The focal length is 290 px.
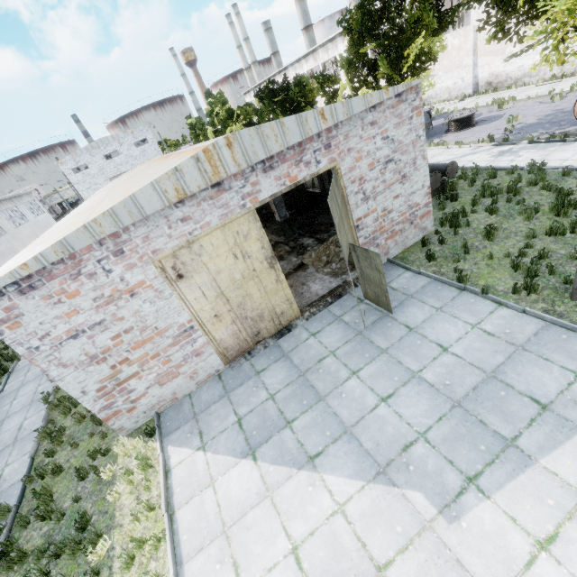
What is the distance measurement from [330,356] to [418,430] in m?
2.83

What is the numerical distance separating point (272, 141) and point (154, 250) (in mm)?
3870

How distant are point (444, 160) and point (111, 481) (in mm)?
20366

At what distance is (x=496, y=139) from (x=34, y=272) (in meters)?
21.6

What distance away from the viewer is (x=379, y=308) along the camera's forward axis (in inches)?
345

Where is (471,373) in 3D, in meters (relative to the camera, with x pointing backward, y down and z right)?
(-6.18, 1.82, 3.93)

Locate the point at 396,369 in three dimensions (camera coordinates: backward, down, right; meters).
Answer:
(-6.91, 1.93, 2.58)

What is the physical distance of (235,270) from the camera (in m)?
8.02

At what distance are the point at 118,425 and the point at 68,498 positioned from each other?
1.81 m

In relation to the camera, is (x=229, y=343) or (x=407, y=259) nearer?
(x=229, y=343)

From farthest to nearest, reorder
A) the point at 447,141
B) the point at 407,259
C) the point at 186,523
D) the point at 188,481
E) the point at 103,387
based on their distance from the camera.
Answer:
the point at 447,141
the point at 407,259
the point at 103,387
the point at 188,481
the point at 186,523

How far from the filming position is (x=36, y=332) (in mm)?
6391

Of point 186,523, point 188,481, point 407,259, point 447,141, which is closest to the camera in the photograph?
point 186,523

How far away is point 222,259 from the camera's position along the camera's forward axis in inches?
304

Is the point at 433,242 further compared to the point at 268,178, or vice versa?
the point at 433,242

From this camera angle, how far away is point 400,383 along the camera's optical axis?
259 inches

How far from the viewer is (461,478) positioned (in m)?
4.83

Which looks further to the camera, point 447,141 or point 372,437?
point 447,141

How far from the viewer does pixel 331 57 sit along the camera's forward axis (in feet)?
126

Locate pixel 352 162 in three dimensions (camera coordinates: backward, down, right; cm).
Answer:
(-852, -371, 190)

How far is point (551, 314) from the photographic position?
6.63m

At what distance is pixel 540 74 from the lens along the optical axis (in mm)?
22203

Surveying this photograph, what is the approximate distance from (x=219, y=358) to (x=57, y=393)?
7.65 metres
